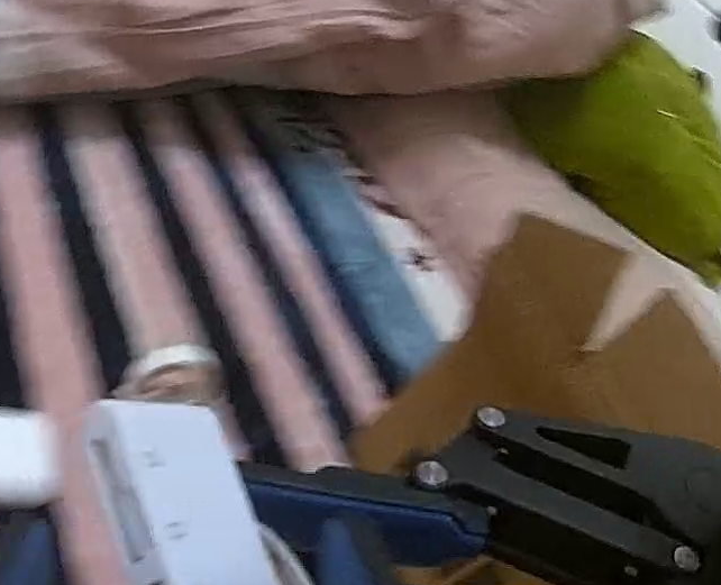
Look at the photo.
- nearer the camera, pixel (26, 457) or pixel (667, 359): pixel (26, 457)
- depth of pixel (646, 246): 77 cm
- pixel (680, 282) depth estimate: 72 cm
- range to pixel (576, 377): 26 cm
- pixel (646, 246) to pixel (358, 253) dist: 40 cm
